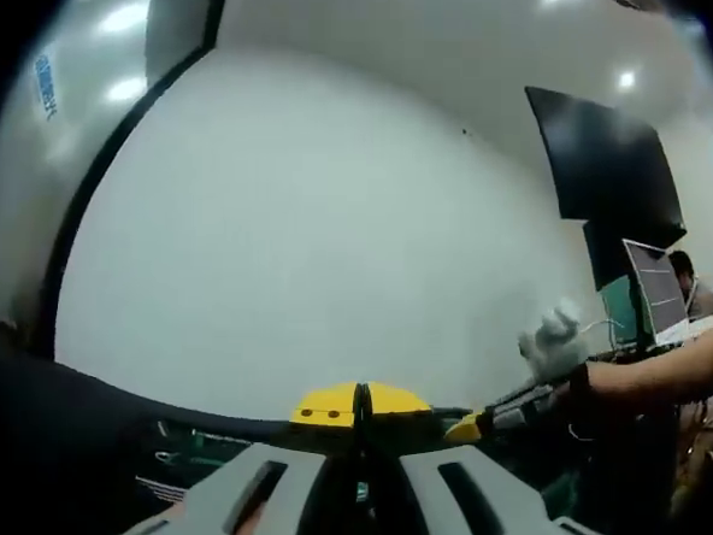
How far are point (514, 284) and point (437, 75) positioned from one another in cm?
129.3

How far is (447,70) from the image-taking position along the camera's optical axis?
3.648 feet

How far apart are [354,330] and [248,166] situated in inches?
23.79

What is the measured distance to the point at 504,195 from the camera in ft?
4.38

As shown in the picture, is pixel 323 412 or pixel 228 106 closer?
pixel 323 412

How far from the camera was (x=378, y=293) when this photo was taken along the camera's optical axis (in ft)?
2.51

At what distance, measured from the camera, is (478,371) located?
825 millimetres

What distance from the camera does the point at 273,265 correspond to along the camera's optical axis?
2.173 ft

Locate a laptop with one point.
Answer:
(658, 292)

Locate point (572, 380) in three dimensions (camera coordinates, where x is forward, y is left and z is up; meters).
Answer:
(0.162, -0.208, -0.110)

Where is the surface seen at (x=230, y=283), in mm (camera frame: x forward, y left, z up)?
(596, 322, -41)

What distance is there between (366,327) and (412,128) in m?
1.04

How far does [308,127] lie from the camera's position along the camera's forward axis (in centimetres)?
88.4

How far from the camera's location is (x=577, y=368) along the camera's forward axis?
0.16 m

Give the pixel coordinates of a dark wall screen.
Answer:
(607, 162)

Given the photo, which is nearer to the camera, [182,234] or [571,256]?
[182,234]

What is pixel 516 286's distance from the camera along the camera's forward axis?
1.08 metres

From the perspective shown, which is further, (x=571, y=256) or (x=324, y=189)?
(x=571, y=256)

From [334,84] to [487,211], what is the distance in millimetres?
1028
